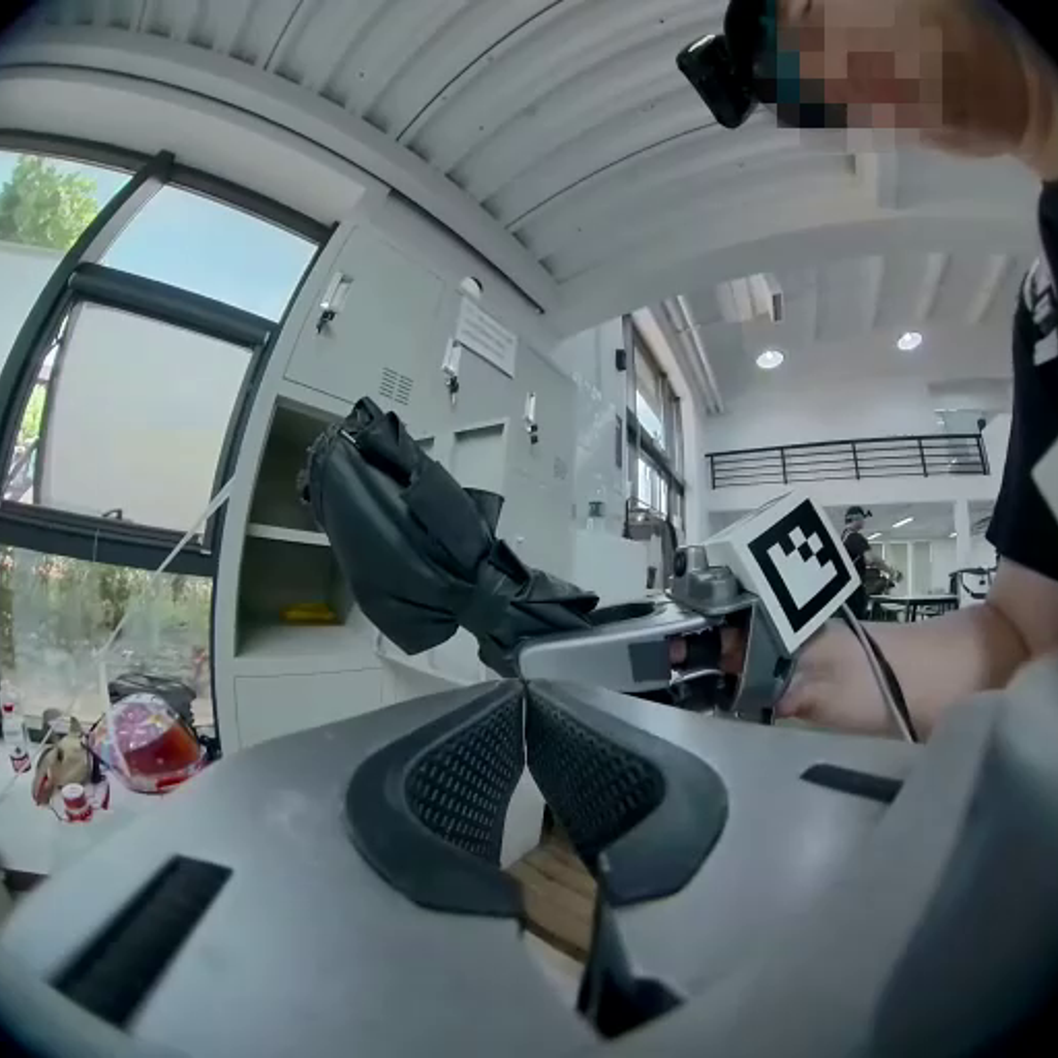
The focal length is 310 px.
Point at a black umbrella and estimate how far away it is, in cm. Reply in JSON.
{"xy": [416, 546], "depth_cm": 15.7}
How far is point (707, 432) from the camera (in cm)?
564.5
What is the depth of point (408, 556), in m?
0.157
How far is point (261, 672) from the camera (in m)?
0.382
